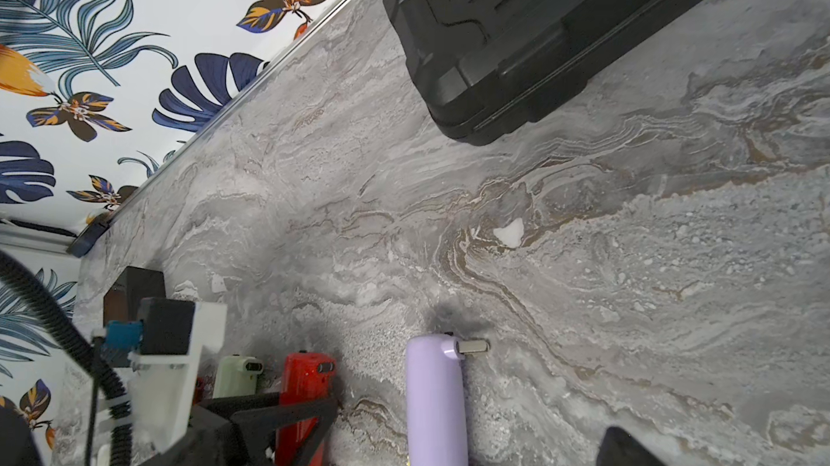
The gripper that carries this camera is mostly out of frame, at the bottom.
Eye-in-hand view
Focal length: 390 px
(1) How far must I push the gripper forward so the fingertips line up with the red flashlight at (307, 375), in centimeters?
Solution: Approximately 15.8 cm.
(2) Which way is the red flashlight at (307, 375) from the fingertips, left or right, and how far, in centimeters?
Solution: Around 8.0 cm left.
